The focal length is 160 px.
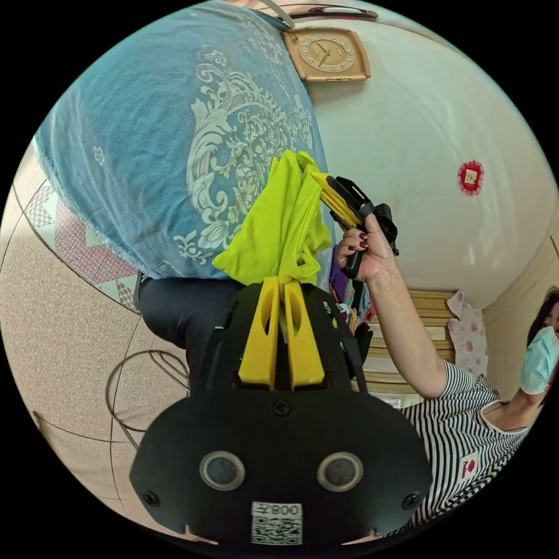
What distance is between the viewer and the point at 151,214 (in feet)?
0.665

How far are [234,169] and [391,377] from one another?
3210 millimetres

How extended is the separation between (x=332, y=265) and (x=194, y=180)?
1833 mm

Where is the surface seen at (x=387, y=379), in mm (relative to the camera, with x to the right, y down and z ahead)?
(1782, 1591, 2100)

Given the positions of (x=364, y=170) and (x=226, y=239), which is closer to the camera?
(x=226, y=239)

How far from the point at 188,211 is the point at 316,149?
124.2 cm

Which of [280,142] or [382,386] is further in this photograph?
[382,386]

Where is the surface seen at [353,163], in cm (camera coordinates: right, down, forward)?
(72.7, -121.3, 128.2)

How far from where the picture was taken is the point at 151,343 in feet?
2.783

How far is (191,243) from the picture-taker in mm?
272

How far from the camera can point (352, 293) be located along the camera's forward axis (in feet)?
7.652

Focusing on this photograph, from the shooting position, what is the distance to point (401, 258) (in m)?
2.158

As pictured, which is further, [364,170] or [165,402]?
[364,170]

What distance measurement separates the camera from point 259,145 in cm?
35.5

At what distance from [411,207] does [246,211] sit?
6.871ft

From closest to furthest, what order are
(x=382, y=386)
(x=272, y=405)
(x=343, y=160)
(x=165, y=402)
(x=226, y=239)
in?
(x=272, y=405), (x=226, y=239), (x=165, y=402), (x=343, y=160), (x=382, y=386)

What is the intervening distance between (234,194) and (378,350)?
3018 millimetres

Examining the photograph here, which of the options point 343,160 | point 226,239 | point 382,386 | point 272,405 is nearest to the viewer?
point 272,405

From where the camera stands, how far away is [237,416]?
45 mm

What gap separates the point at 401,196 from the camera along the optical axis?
1.382 meters

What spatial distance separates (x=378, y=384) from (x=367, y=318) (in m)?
1.161

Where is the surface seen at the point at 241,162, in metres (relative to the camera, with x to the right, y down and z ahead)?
(-0.088, -0.271, 0.298)

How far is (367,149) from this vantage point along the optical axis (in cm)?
110.8
